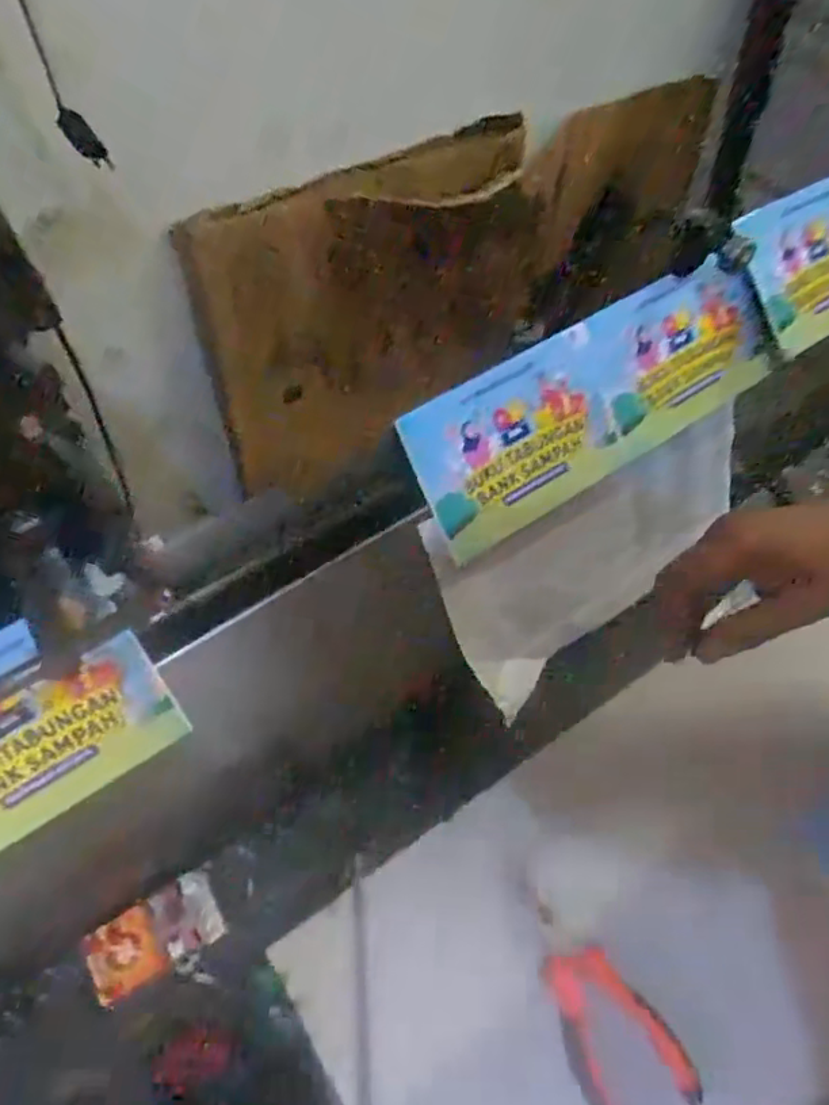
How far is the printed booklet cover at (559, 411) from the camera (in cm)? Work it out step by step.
Edges: (420, 490), (756, 307)
True size ≈ 27.1 cm
Size in pixels = sqrt((756 - 420)^2 + (490 - 307)^2) = 383 px
Focal length ≈ 750 px
Distance = focal length * true size / size in pixels = 750 * 27.1 / 383 = 53.1 cm
